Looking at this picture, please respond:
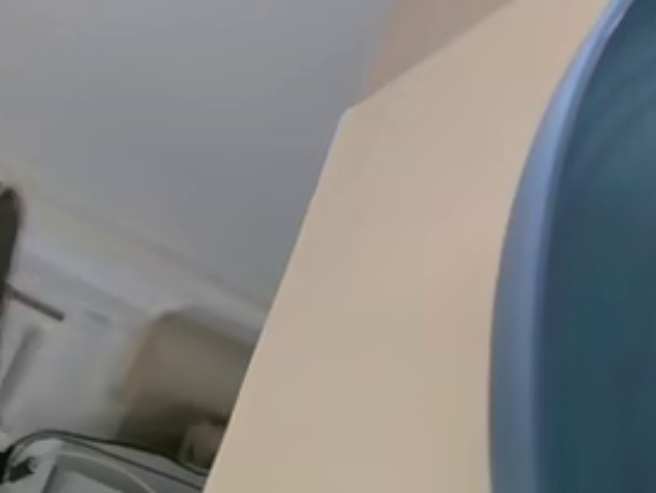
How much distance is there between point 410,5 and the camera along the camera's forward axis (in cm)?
82.7

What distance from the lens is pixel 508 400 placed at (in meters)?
0.102

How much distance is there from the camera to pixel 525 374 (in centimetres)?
10.2

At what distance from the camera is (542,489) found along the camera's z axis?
10.0 centimetres

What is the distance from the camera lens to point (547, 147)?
0.110 metres

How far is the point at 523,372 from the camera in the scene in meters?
0.102
